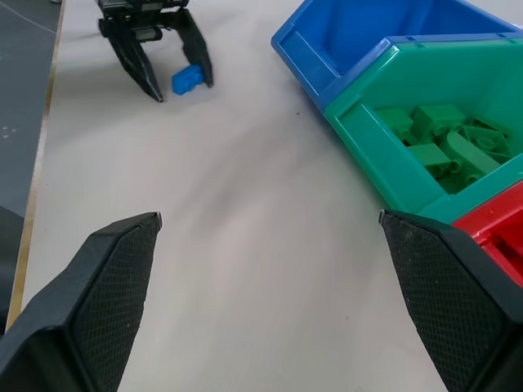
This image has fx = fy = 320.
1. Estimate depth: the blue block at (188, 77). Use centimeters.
It's 28.2 cm away.
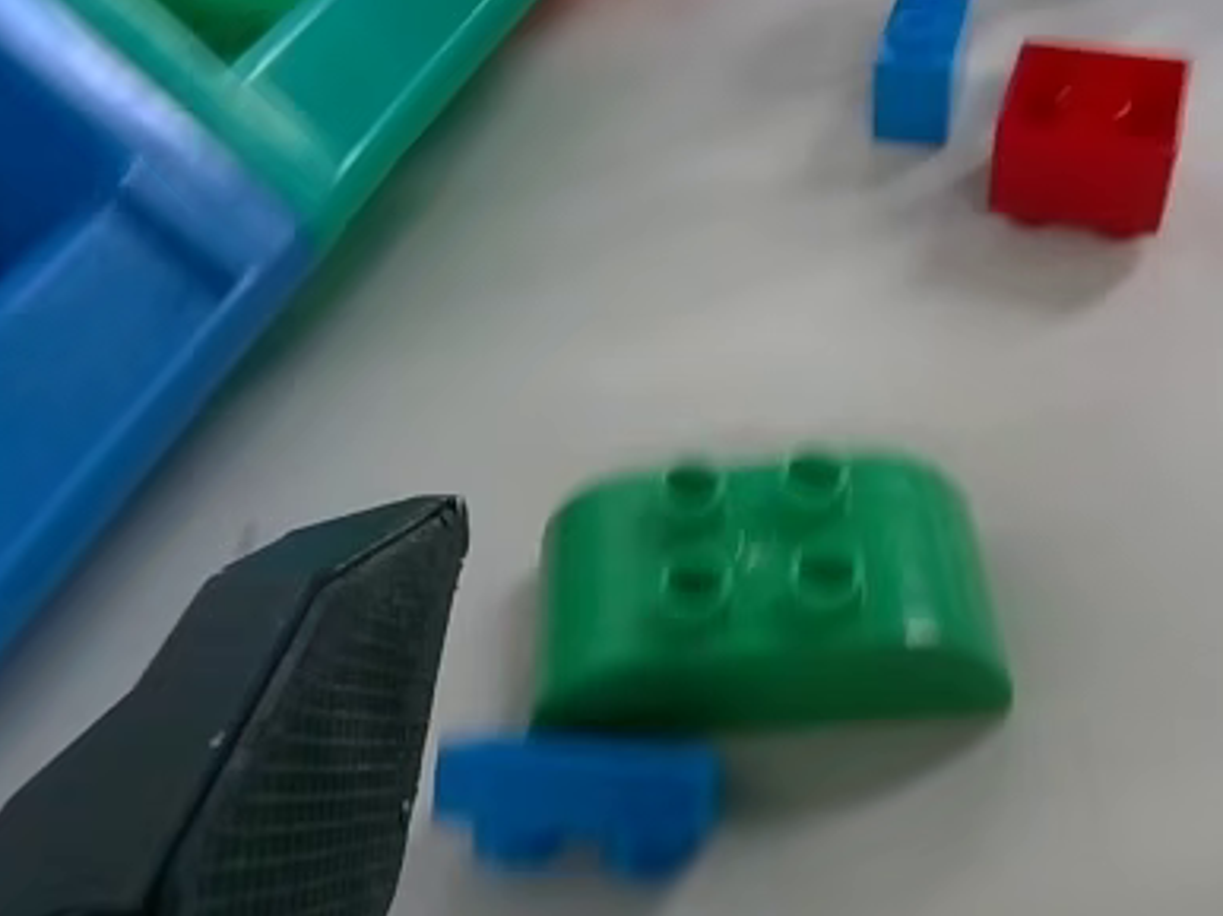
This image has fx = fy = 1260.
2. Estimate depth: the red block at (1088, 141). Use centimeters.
It's 21.7 cm away.
